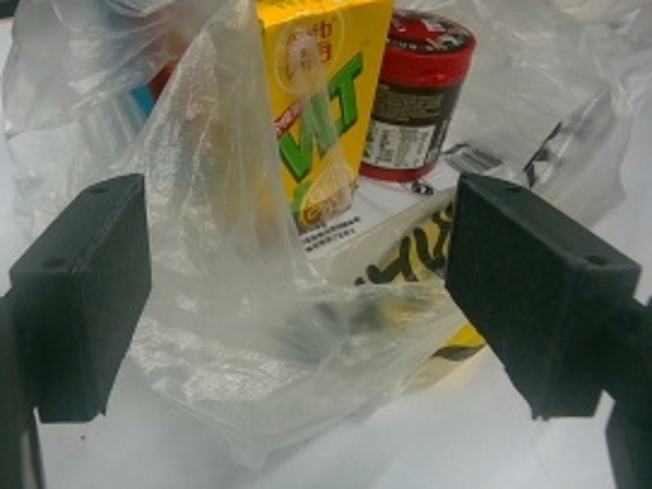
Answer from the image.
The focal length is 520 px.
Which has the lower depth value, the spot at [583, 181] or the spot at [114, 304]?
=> The spot at [114, 304].
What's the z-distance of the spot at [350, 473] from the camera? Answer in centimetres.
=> 17.7 centimeters.
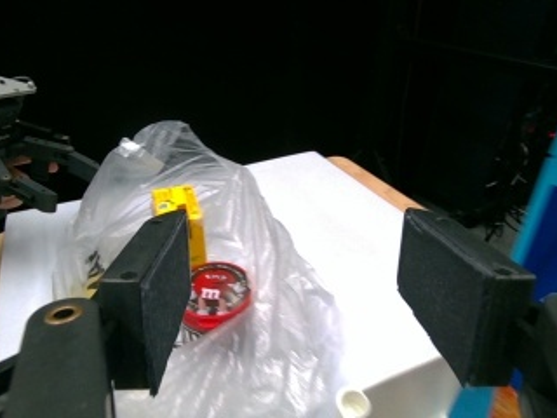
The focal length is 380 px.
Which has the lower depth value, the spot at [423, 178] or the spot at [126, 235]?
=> The spot at [126, 235].
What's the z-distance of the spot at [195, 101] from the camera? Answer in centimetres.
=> 120.4 centimeters.
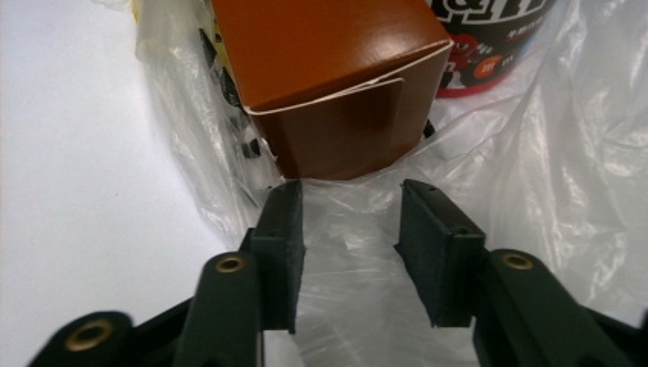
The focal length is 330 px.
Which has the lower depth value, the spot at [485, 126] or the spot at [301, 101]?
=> The spot at [301, 101].
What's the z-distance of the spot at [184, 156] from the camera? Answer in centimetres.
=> 13.1 centimeters.
